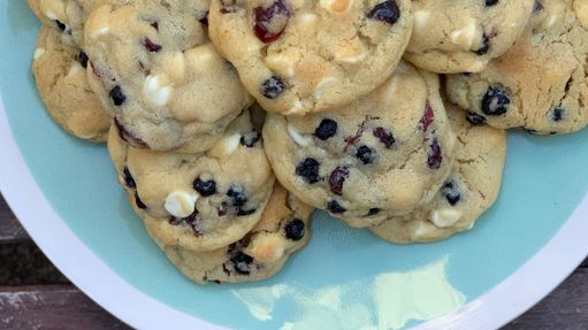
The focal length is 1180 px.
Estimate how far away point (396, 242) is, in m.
0.506
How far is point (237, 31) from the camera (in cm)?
43.5
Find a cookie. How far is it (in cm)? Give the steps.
Position in the image: (311, 24)
Opposite edges: (210, 20), (410, 27)
Apparent size = sqrt((410 - 210)**2 + (27 - 20)**2) = 200 px
Physical size ~ 7.4 cm
Distance = focal length * physical size / apparent size = 1180 * 7.4 / 200 = 43.7 cm
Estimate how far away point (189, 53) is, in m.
0.452
